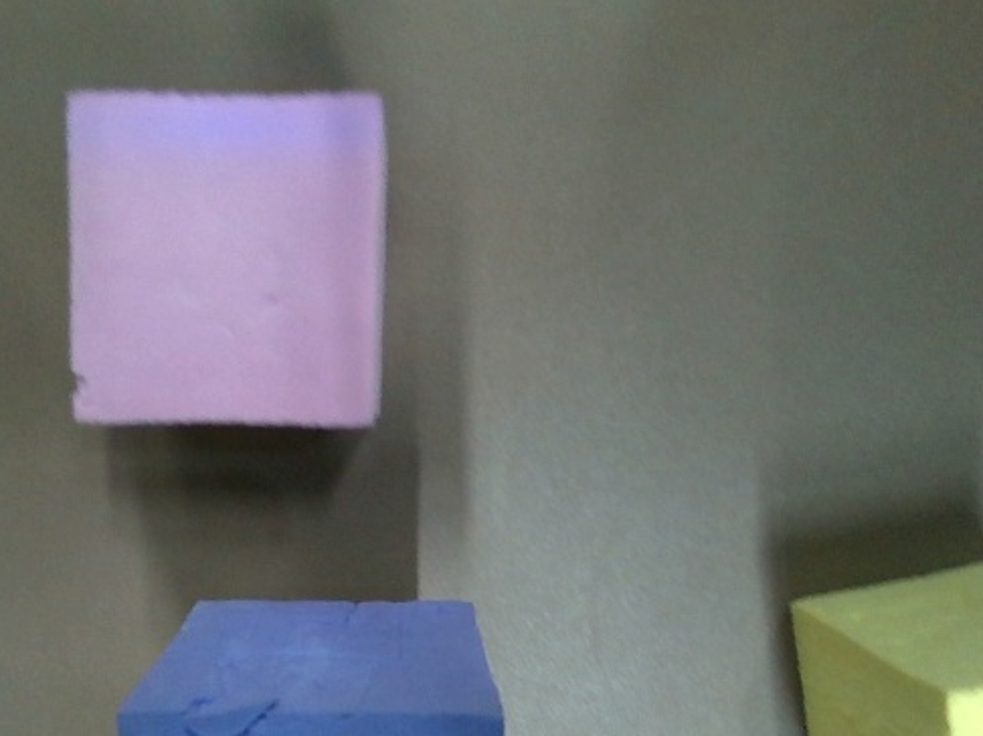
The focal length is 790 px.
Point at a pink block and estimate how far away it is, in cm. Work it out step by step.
Location: (227, 213)
Opposite edges: (224, 420), (226, 95)
Size in pixels = sqrt((226 - 224)^2 + (420 - 95)^2) = 325 px
Real size: about 6.1 cm
Distance = focal length * real size / size in pixels = 790 * 6.1 / 325 = 14.8 cm
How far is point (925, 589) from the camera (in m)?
0.21
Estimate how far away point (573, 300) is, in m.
0.21
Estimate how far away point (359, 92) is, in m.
0.20
